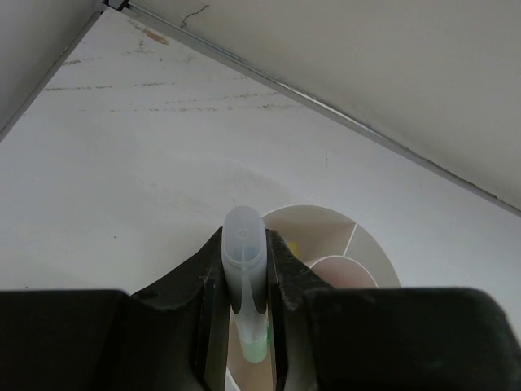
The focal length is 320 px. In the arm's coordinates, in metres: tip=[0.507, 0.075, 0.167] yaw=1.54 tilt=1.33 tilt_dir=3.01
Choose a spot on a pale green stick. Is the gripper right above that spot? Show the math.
Pale green stick: at (243, 269)
Where the gripper would land: (194, 285)
Offset right in the picture ≈ -0.015 m (measured in the arm's xy plane; from this camera angle, the point appears right of the landing spot)
Offset up in the picture ≈ -0.025 m (measured in the arm's xy plane; from this camera angle, the point appears above the landing spot)
Picture right, in the arm's axes = (cos(yaw), sin(yaw)) = (cos(1.54), sin(1.54)) = (0.031, 1.000)
Picture up, in the arm's axes = (-sin(yaw), cos(yaw)) = (-1.000, 0.031)
Move = offset right × picture right + offset up × picture up = -0.015 × (0.031, 1.000) + (-0.025) × (-1.000, 0.031) = (0.025, -0.016) m
Target = tip + move = (0.507, 0.075) + (0.025, -0.016) = (0.532, 0.059) m
Distance to move = √(0.025² + (-0.016)²) = 0.030 m
Lined up (within 0.02 m)? 0.030 ≥ 0.02, so no
